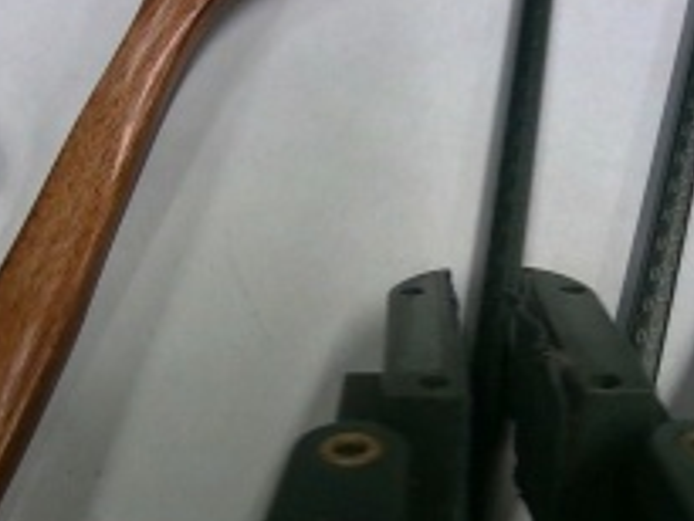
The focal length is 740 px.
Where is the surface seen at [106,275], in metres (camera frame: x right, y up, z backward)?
(-0.036, -0.003, -0.116)

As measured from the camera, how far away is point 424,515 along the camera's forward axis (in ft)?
0.23

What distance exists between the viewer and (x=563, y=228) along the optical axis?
0.11 meters

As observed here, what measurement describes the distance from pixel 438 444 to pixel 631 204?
0.204 feet

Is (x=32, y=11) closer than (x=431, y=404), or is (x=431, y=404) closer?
(x=431, y=404)

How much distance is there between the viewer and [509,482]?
89 millimetres

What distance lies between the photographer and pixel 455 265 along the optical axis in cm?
11.0

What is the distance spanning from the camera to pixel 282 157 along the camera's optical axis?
120 millimetres

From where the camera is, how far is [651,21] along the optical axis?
0.12 metres

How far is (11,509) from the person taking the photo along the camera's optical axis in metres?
0.11

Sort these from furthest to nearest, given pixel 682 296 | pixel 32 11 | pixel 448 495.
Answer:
pixel 32 11, pixel 682 296, pixel 448 495

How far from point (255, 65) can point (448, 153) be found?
0.04 m

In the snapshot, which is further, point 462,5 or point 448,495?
point 462,5

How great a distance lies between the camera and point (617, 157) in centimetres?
11.7

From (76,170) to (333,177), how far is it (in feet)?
0.12

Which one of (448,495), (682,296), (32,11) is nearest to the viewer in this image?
(448,495)

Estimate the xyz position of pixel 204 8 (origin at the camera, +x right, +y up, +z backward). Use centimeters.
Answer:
(-2.1, 3.9, -11.8)

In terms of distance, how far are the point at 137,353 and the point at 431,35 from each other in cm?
7.0

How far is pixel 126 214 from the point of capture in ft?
0.39

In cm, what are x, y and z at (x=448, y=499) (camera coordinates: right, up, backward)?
(1.0, -2.3, -7.0)

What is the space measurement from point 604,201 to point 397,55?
4.2 cm

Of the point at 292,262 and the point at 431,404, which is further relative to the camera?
the point at 292,262

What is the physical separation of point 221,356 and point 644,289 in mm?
65
